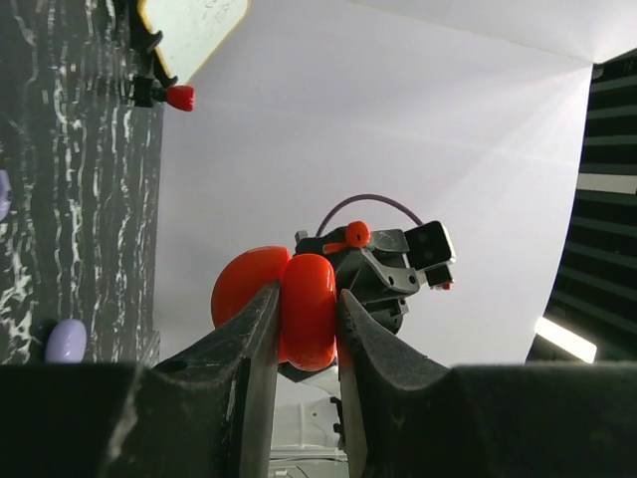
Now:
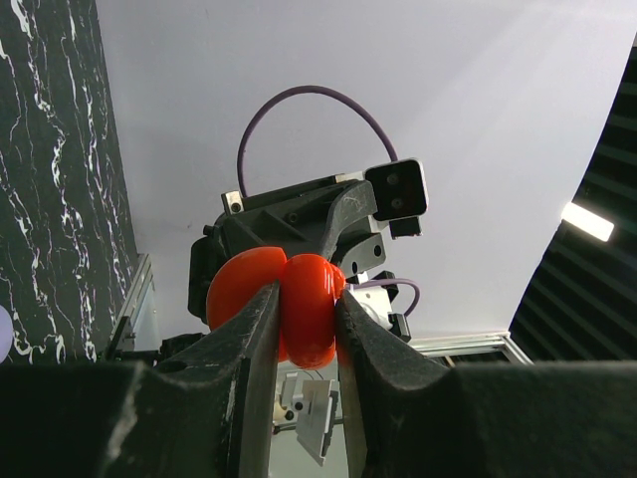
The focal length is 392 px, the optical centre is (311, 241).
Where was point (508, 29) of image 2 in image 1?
[478, 165]
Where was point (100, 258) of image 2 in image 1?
[129, 320]
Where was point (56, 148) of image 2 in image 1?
[123, 220]
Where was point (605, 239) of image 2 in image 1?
[590, 361]
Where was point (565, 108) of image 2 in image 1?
[530, 228]
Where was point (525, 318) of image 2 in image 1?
hidden
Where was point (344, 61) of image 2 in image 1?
[349, 179]
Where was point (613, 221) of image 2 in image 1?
[595, 344]
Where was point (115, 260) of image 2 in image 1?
[138, 327]
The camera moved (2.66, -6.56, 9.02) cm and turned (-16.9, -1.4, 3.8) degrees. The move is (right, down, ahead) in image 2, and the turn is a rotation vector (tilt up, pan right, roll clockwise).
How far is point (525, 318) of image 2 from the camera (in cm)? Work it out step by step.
In image 1: hidden, so can't triangulate
Estimated depth: about 246.4 cm
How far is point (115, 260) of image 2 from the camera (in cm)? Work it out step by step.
In image 1: (138, 327)
Lens distortion: small
Without the rotation = (138, 327) rotated by (16.9, 1.4, -3.8) degrees = (155, 220)
Shift in x = 155 - 115 = 40 px
Pixels from centre = 155 - 311 = -156 px
Depth = (focal length * move right - pixels from centre * move ahead) / shift = (392 * 2.66 - (-156) * 9.02) / 40 = (1042.72 - (-1407.12)) / 40 = 2449.84 / 40 = 61.2 cm
